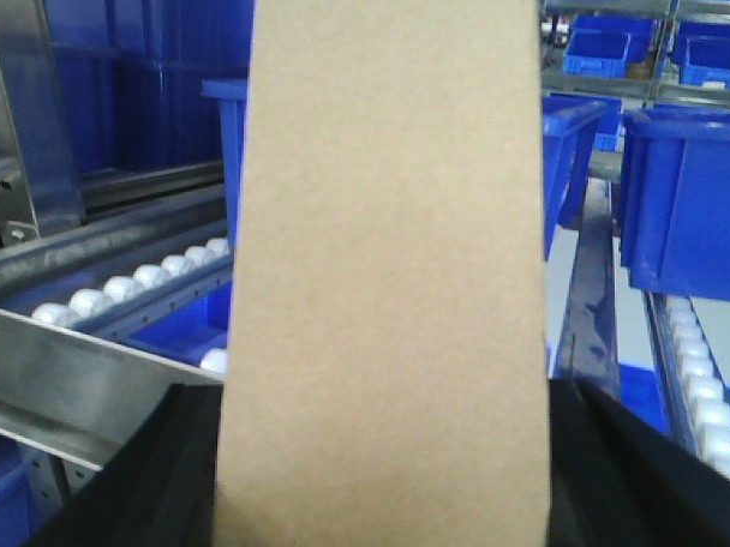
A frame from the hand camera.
[request] camera to the point at x=145, y=190 distance pls
[cm] A rough figure will do. Number only.
[reply] 82
[request] Who's farther from the camera here, the point at x=11, y=236 or the point at x=312, y=401?
[reply] point at x=11, y=236
[request] What distance separates the point at x=280, y=540 from the camera in cm? A rough figure will do. Number only.
[reply] 9
[request] How far off is the point at x=700, y=266 from whoever took this picture in cm? A rough figure will do. Number only.
[reply] 59
[request] Of the point at x=268, y=98 and the point at x=204, y=203, which one is farther from the camera?
[reply] point at x=204, y=203
